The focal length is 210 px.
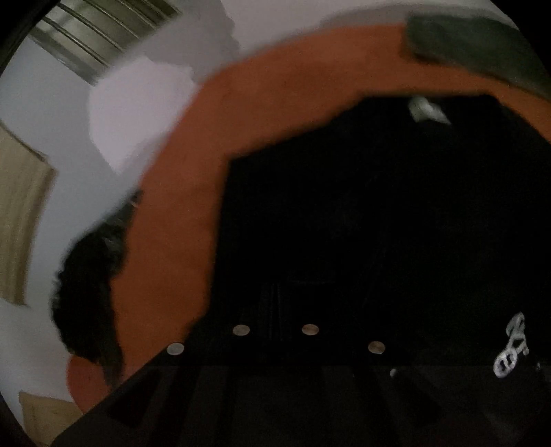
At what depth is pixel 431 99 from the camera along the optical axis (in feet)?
0.582

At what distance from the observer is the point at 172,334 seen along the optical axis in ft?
0.972

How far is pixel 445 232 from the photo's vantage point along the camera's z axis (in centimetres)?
15.3

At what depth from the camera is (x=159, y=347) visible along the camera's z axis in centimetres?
30.2

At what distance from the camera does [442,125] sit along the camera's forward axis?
0.174 m

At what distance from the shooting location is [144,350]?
1.054 ft

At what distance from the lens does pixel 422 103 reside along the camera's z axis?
18.8 cm
